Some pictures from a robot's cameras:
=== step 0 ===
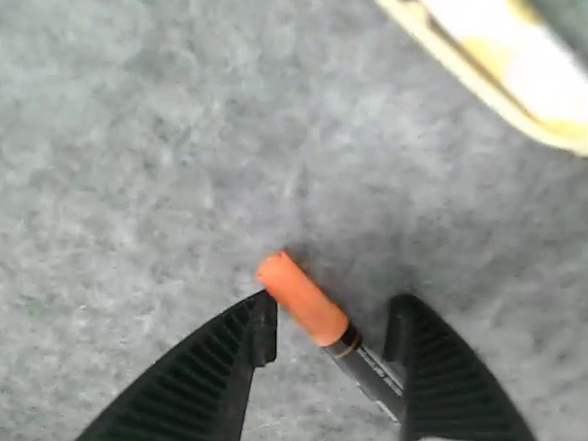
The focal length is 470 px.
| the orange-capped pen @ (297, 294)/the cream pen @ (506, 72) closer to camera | cream pen |
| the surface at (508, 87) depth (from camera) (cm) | 8 |
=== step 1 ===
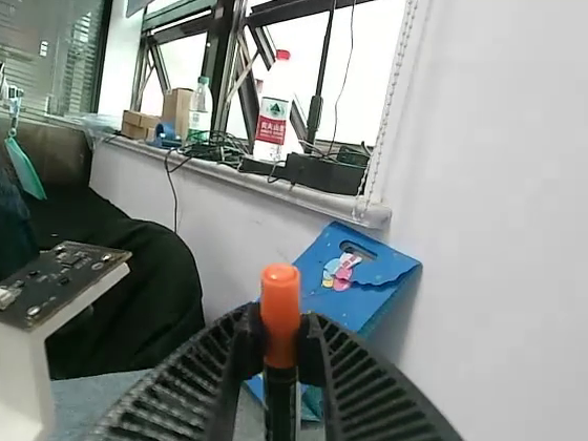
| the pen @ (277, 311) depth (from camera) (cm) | 12 |
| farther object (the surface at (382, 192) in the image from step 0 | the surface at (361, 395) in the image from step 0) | surface at (361, 395) in the image from step 0 |
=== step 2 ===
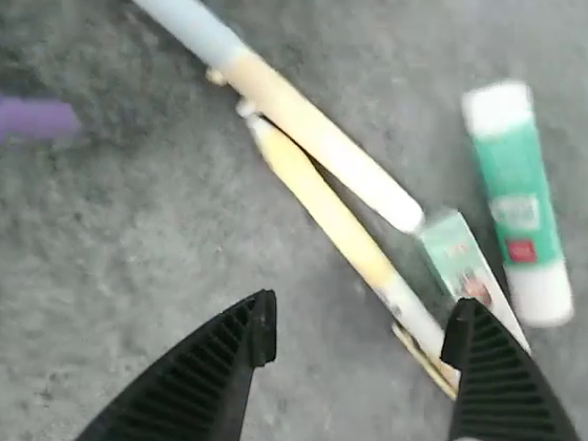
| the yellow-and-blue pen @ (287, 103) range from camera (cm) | 15 |
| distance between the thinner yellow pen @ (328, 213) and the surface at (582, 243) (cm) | 11 |
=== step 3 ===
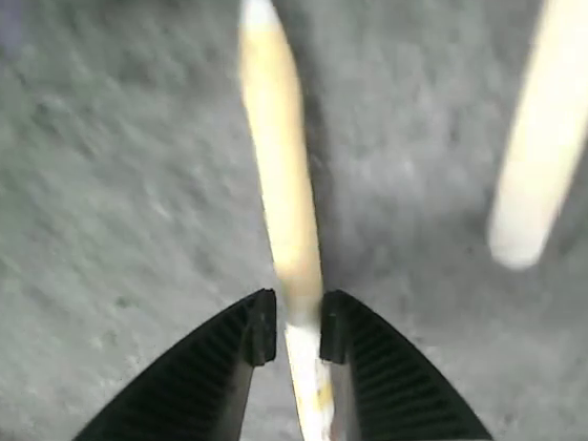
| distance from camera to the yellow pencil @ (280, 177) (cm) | 11 |
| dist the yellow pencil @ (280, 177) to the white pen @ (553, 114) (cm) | 6 |
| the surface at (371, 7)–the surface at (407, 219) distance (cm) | 5 |
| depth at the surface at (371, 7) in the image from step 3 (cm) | 9 |
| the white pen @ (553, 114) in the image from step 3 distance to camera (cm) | 9 |
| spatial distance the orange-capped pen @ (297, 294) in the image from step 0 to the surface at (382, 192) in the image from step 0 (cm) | 3 |
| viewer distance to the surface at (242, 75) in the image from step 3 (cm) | 10 |
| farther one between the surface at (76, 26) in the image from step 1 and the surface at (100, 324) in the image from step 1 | surface at (76, 26) in the image from step 1 |
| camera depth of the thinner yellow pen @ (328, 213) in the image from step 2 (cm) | 16 |
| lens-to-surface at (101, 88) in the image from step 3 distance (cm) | 11 |
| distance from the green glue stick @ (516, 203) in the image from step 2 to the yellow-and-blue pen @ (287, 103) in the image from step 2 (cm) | 8 |
